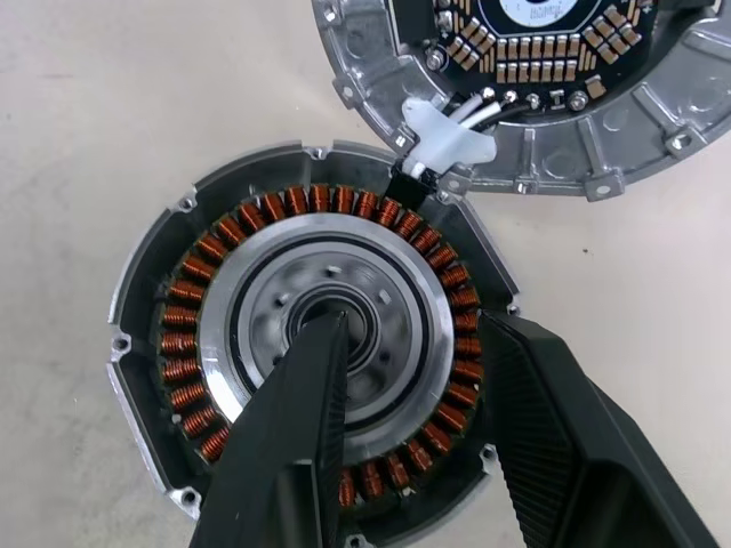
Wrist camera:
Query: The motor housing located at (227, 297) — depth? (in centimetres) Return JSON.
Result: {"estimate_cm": 10.0}
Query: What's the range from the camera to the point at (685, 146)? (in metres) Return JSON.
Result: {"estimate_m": 0.088}
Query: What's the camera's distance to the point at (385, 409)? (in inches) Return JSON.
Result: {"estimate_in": 3.9}
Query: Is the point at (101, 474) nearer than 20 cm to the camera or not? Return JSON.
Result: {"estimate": true}
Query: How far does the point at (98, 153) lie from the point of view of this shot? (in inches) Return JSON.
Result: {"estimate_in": 5.1}
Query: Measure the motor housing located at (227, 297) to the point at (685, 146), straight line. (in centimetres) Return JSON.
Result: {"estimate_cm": 10.0}
